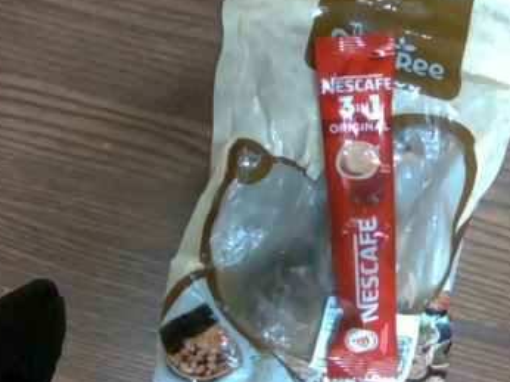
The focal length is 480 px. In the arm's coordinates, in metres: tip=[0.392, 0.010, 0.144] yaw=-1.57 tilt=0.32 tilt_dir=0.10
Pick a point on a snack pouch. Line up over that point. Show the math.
Snack pouch: at (264, 137)
Where the gripper would land: (317, 177)
Gap right in the picture ~ -0.024 m
Gap up in the picture ~ 0.017 m
Picture right, in the arm's axes = (cos(yaw), sin(yaw)) = (cos(-1.57), sin(-1.57)) = (0.001, -1.000)
Picture up, in the arm's axes = (-sin(yaw), cos(yaw)) = (1.000, 0.001)
Move = gap right * picture right + gap up * picture up = -0.024 * (0.001, -1.000) + 0.017 * (1.000, 0.001) = (0.017, 0.024) m
Target = tip + move = (0.392, 0.010) + (0.017, 0.024) = (0.409, 0.034) m
Length of the move = sqrt(0.017**2 + 0.024**2) = 0.029 m
Lined up already (within 0.02 m)? 0.029 >= 0.02, so no
